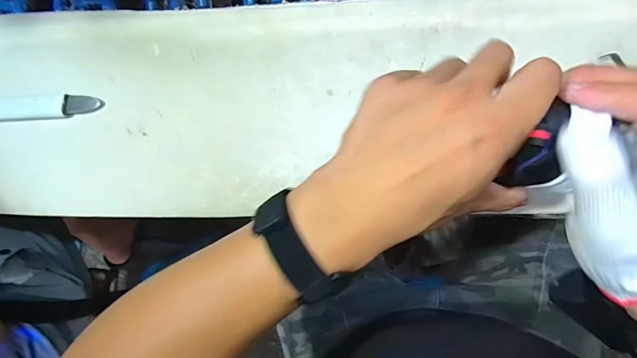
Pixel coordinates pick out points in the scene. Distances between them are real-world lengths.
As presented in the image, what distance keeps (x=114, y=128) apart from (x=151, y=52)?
9.6 cm

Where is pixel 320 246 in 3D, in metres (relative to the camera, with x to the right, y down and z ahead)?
(0.001, 0.038, 0.216)

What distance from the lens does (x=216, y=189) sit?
42.3cm

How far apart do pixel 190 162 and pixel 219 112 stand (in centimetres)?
6.3

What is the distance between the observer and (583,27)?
14.58 inches

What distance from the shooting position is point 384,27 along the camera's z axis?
40.4 cm

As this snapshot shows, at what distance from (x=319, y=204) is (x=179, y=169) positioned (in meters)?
0.26

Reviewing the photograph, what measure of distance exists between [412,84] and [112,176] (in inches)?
14.06

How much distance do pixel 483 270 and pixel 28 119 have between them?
2.023ft

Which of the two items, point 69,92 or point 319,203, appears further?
point 69,92

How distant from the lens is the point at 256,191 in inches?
16.27

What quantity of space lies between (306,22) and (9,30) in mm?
375

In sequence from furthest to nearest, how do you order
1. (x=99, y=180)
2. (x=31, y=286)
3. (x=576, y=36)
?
(x=31, y=286) → (x=99, y=180) → (x=576, y=36)

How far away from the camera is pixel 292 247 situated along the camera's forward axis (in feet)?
0.72

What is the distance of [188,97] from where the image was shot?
1.424ft

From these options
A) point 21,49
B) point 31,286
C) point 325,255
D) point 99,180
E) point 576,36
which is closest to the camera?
point 325,255

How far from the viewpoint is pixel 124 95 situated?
0.45 meters

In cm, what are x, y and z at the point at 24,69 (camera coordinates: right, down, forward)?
(-35.3, -13.1, 47.2)

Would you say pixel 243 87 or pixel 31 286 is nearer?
pixel 243 87

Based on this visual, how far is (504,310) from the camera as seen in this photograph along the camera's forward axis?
478mm

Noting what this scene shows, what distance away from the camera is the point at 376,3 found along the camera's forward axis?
413 millimetres

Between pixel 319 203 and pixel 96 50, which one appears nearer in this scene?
pixel 319 203

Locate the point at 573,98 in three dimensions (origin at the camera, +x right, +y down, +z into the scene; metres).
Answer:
(0.144, -0.046, 0.215)
